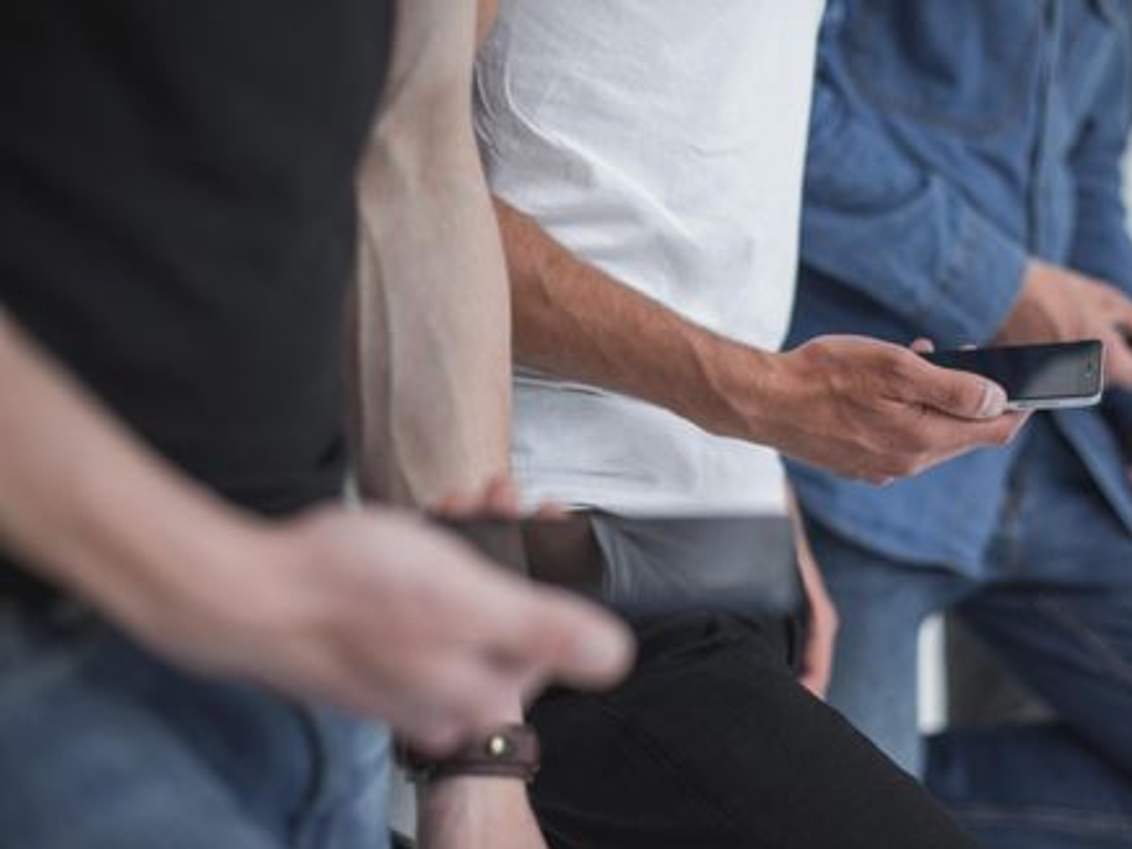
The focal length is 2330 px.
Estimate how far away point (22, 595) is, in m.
0.861
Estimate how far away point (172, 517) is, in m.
0.797
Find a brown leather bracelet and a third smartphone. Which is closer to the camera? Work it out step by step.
Brown leather bracelet: at (479, 756), depth ≈ 105.8 cm
Third smartphone: at (1037, 372), depth ≈ 119.2 cm
Comparison: 105.8 < 119.2
Closer: brown leather bracelet
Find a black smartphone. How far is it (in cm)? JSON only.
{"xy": [652, 559], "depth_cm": 101.4}
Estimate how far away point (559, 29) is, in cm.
121.8
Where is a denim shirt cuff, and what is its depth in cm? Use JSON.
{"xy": [974, 284], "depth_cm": 152.6}
